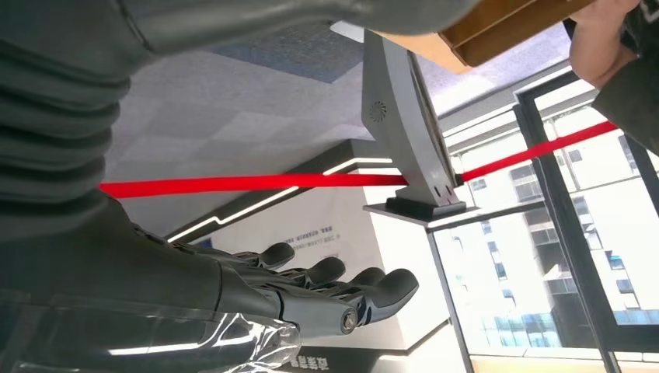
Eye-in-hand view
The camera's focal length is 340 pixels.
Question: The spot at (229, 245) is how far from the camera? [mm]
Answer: 4848mm

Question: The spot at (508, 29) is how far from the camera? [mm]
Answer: 317mm

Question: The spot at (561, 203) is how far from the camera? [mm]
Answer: 3074mm

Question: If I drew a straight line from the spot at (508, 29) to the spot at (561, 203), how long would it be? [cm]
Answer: 340.9cm

